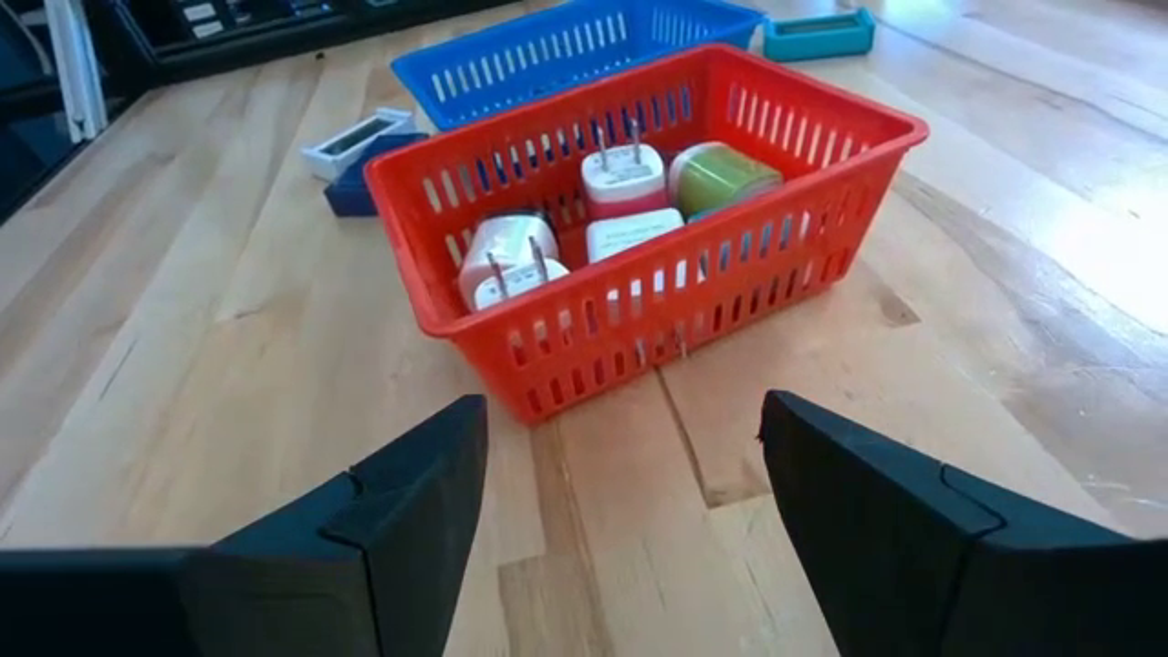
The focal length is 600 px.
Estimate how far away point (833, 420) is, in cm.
9.2
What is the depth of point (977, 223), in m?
0.223
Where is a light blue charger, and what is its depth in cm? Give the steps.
Location: (816, 37)
Opposite edges: (766, 41), (873, 29)
Size in pixels = √((873 - 766)² + (41 - 29)²) = 108 px
Real size ≈ 6.0 cm
Depth = focal length · real size / size in pixels = 600 · 6.0 / 108 = 33.3 cm
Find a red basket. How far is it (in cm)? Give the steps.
Location: (561, 344)
Opposite edges: (412, 306), (913, 119)
Size in pixels = √((913 - 412)² + (306 - 119)²) = 535 px
Real size ≈ 15.1 cm
Depth = focal length · real size / size in pixels = 600 · 15.1 / 535 = 16.9 cm
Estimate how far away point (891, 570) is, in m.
0.070
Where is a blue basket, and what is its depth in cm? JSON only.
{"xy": [471, 75], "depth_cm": 32.3}
